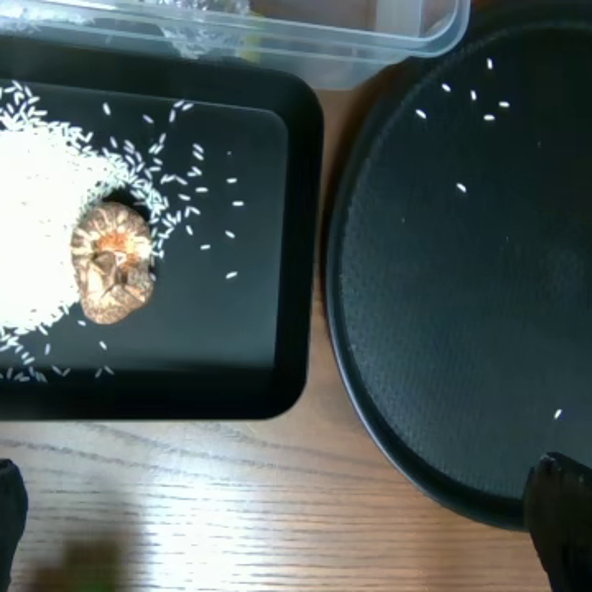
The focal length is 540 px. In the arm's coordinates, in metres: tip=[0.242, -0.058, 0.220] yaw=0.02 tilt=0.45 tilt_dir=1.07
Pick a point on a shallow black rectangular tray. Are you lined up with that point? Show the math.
Shallow black rectangular tray: at (209, 356)
Where the gripper would land: (186, 326)
Gap right in the picture ≈ 0.015 m
Gap up in the picture ≈ -0.018 m
Picture right, in the arm's axes = (cos(yaw), sin(yaw)) = (cos(0.02), sin(0.02)) = (1.000, 0.020)
Picture up, in the arm's axes = (-sin(yaw), cos(yaw)) = (-0.020, 1.000)
Move = gap right × picture right + gap up × picture up = 0.015 × (1.000, 0.020) + (-0.018) × (-0.020, 1.000) = (0.015, -0.018) m
New position = tip + move = (0.242, -0.058) + (0.015, -0.018) = (0.257, -0.076) m
Length of the move = √(0.015² + (-0.018)²) = 0.023 m
Lined up (within 0.02 m)? 0.023 ≥ 0.02, so no
